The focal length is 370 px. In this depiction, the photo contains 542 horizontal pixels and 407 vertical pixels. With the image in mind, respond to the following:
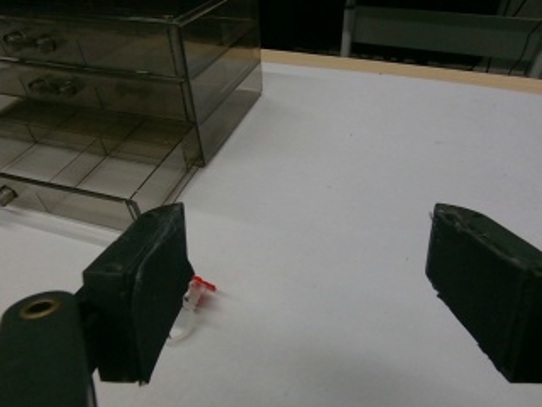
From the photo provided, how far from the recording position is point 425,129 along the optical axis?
313mm

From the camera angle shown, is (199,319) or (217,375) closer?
(217,375)

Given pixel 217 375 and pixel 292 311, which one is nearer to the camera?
pixel 217 375

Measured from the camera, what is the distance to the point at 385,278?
20.1 cm

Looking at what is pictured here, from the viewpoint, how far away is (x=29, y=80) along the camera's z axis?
280mm

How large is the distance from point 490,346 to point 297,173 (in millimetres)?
209

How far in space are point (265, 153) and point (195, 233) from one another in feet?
0.315

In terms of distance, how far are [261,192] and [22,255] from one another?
0.153m

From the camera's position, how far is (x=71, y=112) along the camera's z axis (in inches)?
13.38

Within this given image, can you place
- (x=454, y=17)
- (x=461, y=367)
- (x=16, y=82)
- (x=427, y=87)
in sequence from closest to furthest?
(x=461, y=367) → (x=16, y=82) → (x=427, y=87) → (x=454, y=17)

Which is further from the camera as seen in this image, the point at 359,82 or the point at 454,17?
the point at 454,17

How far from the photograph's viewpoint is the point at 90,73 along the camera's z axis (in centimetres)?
25.6

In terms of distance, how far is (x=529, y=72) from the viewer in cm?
143.6

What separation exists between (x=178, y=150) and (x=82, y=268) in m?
0.096

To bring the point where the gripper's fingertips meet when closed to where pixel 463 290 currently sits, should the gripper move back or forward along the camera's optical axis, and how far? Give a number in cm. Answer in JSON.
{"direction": "back", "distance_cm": 3.2}

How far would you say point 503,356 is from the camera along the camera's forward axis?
0.069m

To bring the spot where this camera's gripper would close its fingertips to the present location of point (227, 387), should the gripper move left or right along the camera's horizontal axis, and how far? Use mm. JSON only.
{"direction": "left", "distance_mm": 30}

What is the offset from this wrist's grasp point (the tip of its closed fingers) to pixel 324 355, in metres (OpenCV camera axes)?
(0.014, 0.064, 0.058)

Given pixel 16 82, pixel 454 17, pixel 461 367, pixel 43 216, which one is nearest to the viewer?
pixel 461 367

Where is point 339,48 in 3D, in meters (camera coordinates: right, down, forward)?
(0.291, -0.656, 1.549)

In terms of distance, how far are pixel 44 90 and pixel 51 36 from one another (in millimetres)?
44

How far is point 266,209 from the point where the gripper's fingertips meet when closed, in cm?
13.5

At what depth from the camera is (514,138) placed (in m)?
0.298

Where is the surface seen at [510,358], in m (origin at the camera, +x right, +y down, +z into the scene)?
(0.045, 0.029, 0.068)

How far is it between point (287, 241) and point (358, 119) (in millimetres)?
160

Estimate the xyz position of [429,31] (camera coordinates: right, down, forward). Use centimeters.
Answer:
(64.3, -69.8, 147.3)

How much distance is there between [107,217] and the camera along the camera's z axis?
22.8cm
